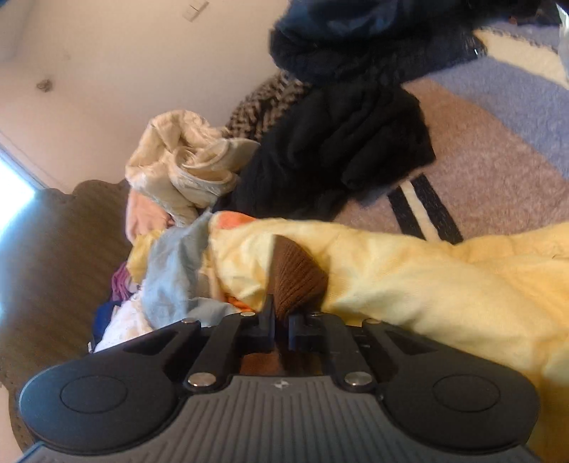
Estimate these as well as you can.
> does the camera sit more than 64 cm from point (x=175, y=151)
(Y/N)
N
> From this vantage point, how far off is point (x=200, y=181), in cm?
Roughly 39.6 cm from the viewpoint.
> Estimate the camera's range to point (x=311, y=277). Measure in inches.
It's about 4.5 in away.
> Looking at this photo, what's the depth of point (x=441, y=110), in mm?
Estimated at 214 mm.
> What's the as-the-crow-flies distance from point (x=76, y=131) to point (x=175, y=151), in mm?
Looks like 1779 mm.
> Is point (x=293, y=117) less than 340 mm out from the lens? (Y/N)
Y
